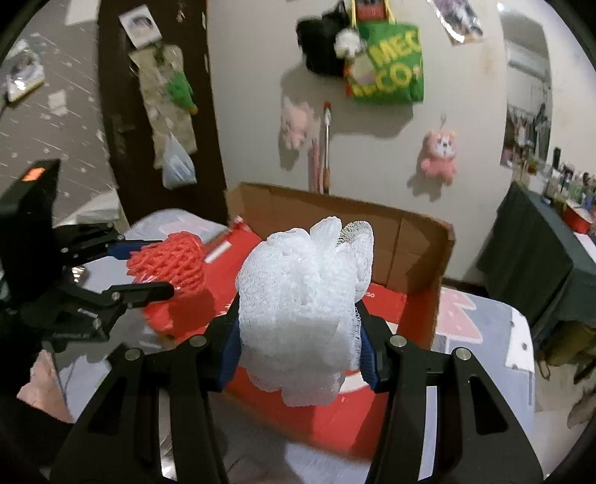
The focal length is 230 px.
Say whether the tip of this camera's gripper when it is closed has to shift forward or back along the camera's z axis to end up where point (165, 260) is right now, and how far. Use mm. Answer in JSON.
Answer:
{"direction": "forward", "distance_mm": 35}

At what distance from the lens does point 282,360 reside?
83 millimetres

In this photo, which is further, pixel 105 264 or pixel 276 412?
pixel 105 264

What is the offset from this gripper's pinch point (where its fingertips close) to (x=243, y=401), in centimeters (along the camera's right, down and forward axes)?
(-5.9, 14.6, 7.5)

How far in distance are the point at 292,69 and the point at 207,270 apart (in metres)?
1.154

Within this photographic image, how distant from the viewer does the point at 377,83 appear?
28.19 inches

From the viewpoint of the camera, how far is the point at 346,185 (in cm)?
123.5

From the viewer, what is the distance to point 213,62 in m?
1.154

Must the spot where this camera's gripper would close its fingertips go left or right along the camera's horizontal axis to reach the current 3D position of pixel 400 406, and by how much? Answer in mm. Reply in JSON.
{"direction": "right", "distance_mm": 26}

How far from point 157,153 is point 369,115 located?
1156 millimetres

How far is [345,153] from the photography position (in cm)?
114.0

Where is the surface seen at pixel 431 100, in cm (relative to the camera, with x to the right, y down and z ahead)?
(61.4, -62.0, 77.0)

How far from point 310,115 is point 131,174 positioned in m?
1.018

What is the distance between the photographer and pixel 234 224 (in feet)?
1.337

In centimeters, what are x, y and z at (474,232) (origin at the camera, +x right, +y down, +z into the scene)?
(95.9, -2.4, 96.6)

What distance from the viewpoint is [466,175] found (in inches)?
33.77

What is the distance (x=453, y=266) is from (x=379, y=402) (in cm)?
125.1

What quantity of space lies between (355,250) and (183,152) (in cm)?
129.2

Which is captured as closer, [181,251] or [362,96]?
[181,251]

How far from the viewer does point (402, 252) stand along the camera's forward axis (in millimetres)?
299

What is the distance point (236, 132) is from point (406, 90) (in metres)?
1.110

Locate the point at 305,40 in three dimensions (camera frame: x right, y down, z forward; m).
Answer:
(0.040, -0.815, 0.694)

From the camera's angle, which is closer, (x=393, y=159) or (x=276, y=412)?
(x=276, y=412)

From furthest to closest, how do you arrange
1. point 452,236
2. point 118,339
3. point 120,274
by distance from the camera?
point 120,274
point 118,339
point 452,236

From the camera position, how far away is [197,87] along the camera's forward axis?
1.172m

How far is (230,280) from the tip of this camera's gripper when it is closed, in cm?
27.1

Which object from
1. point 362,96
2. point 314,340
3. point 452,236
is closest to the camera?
point 314,340
